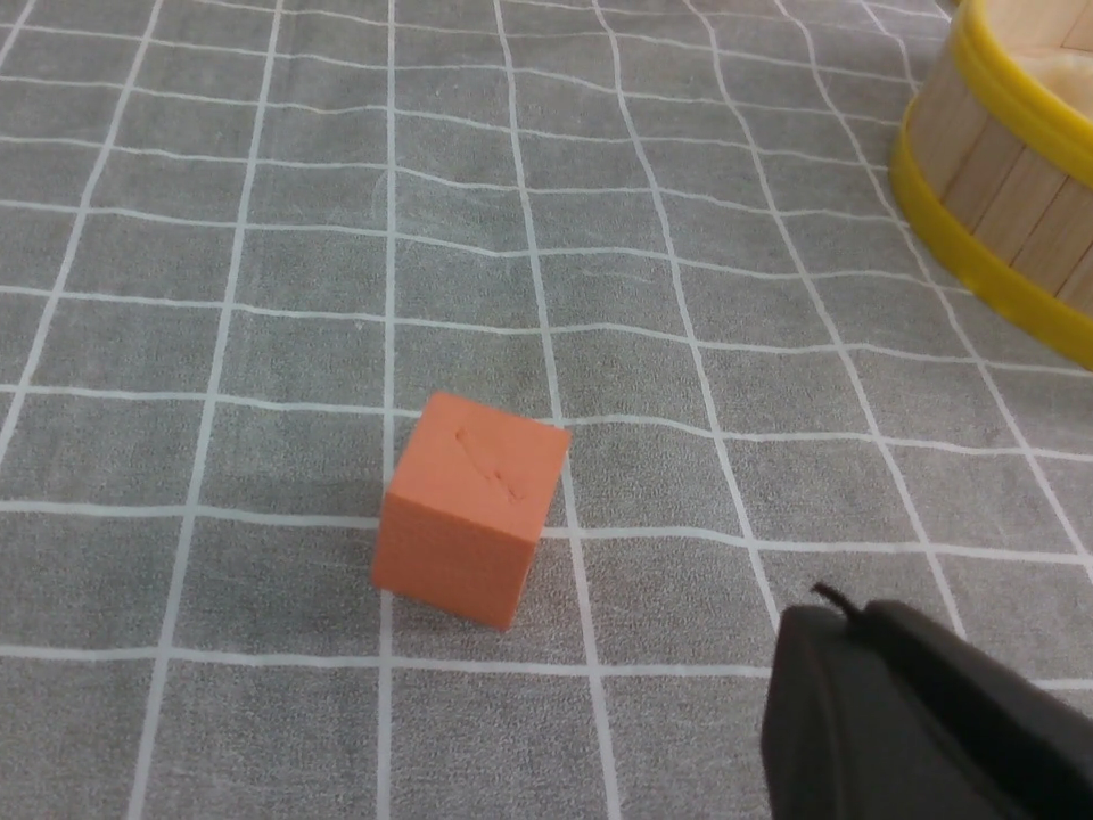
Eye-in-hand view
Is the orange cube at 471,510 more than 5 cm in width? No.
The orange cube at 471,510 — depth in cm? Leave out the unit. 22.2
length the orange cube at 471,510 please
Measure in cm. Leave out the unit. 4.9
